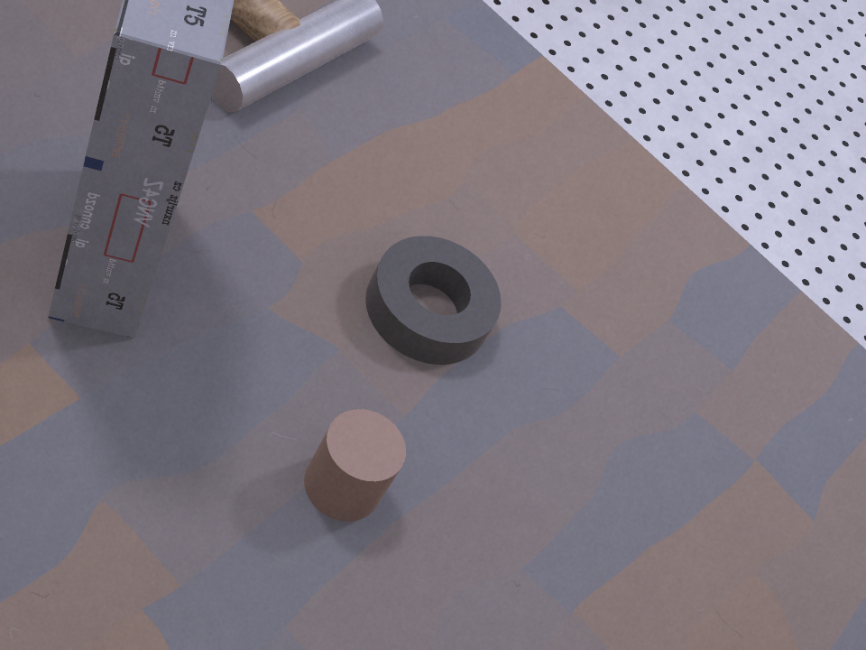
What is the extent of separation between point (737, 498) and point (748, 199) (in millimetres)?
1217

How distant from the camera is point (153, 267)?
627 mm

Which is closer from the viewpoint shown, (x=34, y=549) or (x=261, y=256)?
(x=34, y=549)

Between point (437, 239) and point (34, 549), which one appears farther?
point (437, 239)

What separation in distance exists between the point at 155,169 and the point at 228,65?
185mm

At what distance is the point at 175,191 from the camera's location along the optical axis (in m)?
0.588

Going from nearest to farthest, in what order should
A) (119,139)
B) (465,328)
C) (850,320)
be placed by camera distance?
1. (119,139)
2. (465,328)
3. (850,320)

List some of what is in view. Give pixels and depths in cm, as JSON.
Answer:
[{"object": "cylinder", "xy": [354, 465], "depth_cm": 62.5}]

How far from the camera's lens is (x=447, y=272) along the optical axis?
734 millimetres

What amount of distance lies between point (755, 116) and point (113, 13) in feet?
4.481

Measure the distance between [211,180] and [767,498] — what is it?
319mm

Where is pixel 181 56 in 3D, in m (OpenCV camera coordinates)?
(-0.090, -0.096, 0.530)

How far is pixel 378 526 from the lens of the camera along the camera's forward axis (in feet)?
2.148

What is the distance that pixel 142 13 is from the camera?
533 mm

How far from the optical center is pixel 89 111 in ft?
2.414

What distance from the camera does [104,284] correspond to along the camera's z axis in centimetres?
63.7

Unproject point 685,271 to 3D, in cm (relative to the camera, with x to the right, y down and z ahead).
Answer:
(13.8, -2.9, 81.3)

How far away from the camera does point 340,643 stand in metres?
0.617
